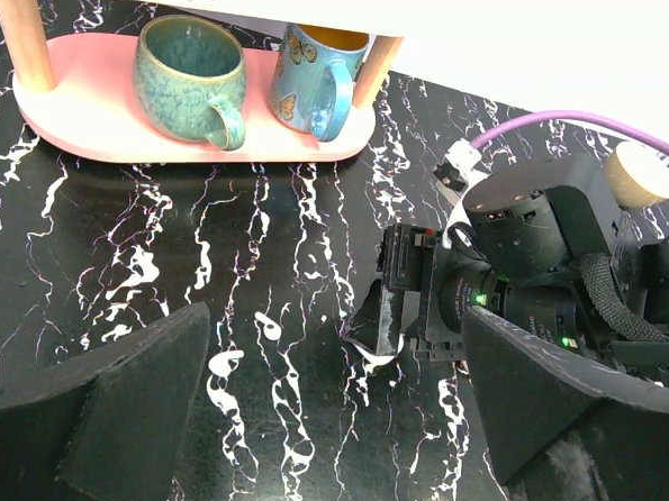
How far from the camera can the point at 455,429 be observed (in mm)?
413

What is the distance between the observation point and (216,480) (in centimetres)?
32.8

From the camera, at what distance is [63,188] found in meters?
0.41

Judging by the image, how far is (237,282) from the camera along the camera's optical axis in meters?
0.42

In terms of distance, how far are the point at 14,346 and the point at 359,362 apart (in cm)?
28.3

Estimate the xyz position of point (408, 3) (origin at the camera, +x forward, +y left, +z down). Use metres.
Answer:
(0.416, -0.071, -0.234)

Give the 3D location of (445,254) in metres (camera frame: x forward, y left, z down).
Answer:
(0.325, -0.083, 0.003)

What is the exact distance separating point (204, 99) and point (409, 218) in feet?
0.90

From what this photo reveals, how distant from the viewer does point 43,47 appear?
395 mm

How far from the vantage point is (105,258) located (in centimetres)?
39.0

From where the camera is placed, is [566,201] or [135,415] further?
[566,201]

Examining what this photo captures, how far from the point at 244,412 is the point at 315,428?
0.203ft

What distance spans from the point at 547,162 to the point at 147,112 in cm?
35.6

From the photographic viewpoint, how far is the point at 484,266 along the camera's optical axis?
30.8cm

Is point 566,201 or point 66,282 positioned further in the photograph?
point 66,282

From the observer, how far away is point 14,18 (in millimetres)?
363

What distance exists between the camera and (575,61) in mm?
708

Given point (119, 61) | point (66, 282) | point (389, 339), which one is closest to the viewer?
point (389, 339)

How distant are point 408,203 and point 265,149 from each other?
19.0 cm

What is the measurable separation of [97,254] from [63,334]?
0.08 m

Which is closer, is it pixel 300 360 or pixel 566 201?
pixel 566 201

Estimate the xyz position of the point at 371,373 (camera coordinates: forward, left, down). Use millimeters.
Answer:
(416, -35, 117)

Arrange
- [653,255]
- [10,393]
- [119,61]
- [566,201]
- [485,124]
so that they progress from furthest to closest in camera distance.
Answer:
[485,124]
[119,61]
[653,255]
[566,201]
[10,393]
